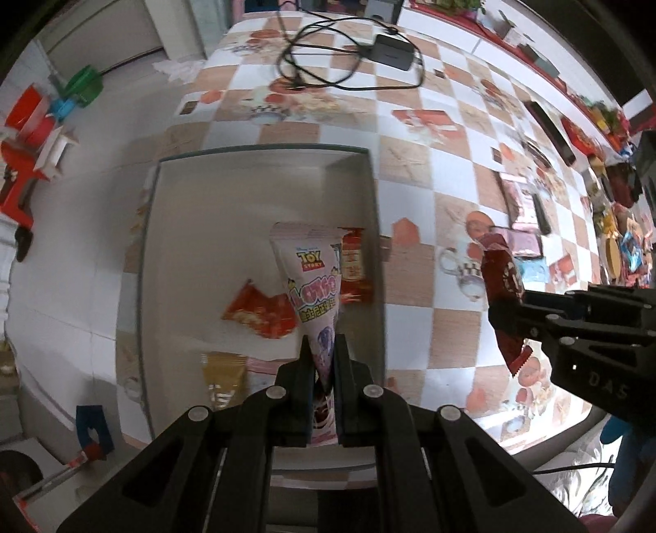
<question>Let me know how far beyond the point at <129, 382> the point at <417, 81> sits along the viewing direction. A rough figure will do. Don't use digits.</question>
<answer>Seven centimetres</answer>
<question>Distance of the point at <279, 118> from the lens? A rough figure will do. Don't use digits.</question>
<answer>Twenty-three centimetres</answer>
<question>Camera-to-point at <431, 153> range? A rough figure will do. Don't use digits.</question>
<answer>Twenty-four centimetres</answer>
